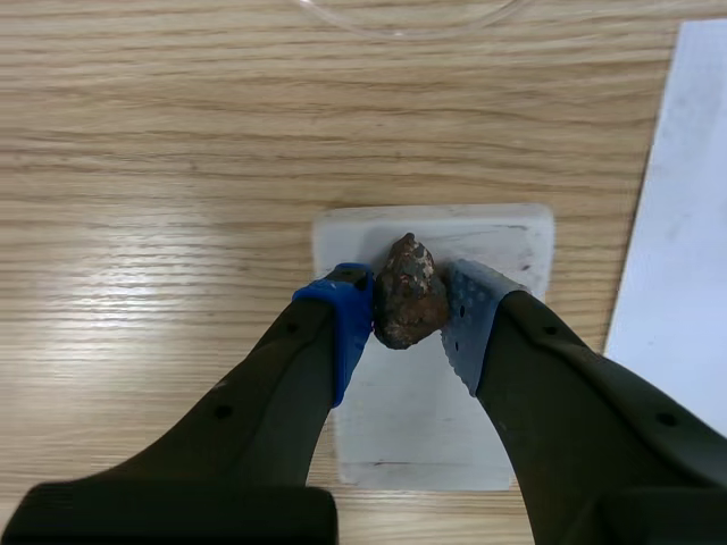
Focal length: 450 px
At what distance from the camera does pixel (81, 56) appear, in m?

0.106 m

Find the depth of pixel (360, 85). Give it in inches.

4.1 in

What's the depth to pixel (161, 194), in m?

0.121 m

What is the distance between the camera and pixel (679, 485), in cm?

6.0 cm

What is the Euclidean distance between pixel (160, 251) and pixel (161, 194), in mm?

18 mm

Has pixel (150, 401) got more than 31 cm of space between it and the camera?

no

